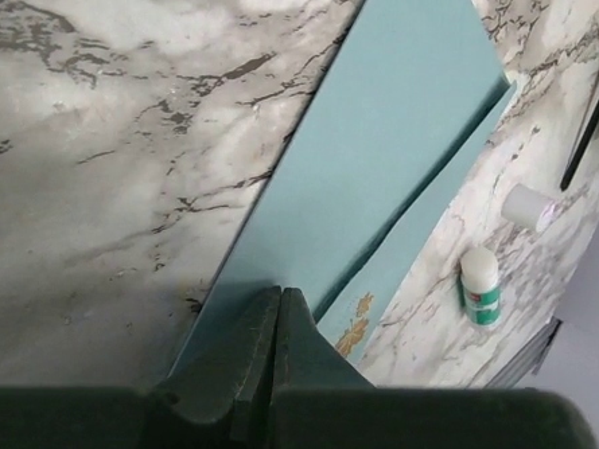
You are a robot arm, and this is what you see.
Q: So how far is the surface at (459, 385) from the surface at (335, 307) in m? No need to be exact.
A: 0.28 m.
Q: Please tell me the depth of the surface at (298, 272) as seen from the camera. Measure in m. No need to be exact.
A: 0.16 m.
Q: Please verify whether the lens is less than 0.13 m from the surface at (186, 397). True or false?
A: True.
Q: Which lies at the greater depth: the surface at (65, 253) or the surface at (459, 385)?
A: The surface at (459, 385).
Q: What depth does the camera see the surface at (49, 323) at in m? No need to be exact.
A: 0.10 m.
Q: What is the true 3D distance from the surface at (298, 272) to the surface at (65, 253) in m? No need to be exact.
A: 0.07 m.
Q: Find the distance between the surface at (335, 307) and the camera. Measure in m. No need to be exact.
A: 0.18 m.
